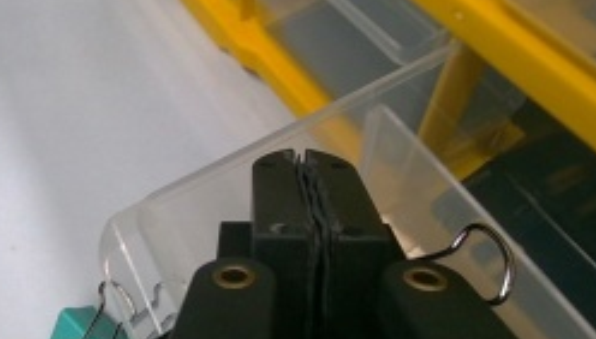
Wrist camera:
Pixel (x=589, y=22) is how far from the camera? about 12 cm
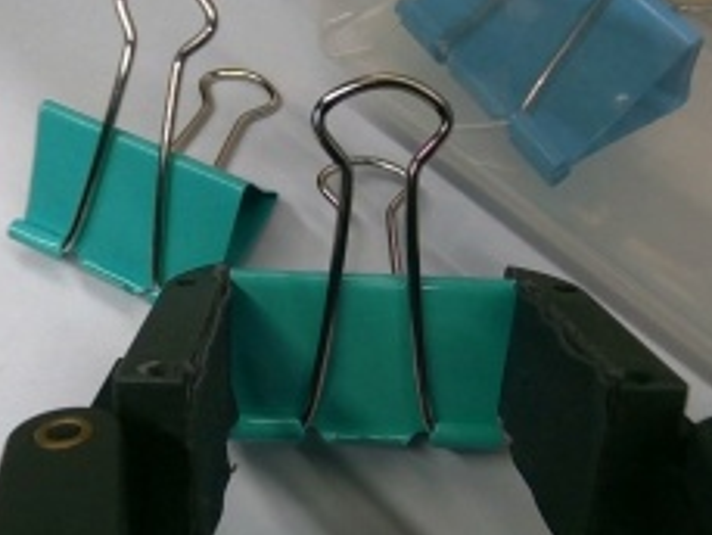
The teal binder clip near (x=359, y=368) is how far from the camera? about 9 cm
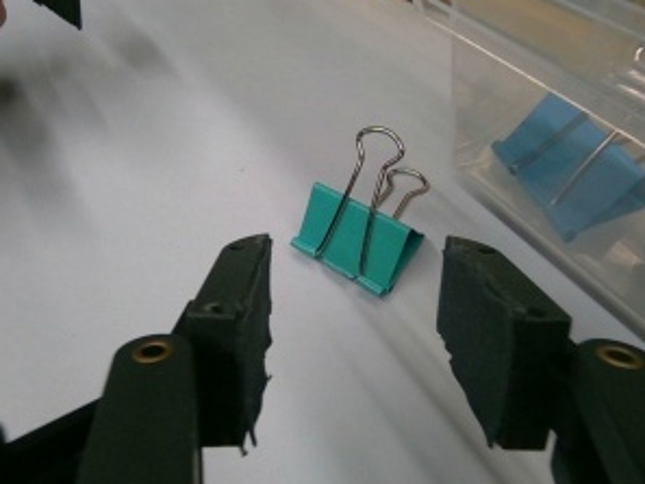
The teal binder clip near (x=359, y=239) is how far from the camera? about 17 cm
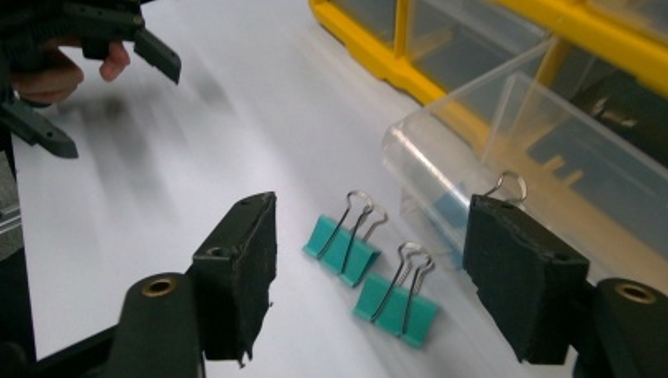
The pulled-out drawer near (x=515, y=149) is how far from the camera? about 20 cm
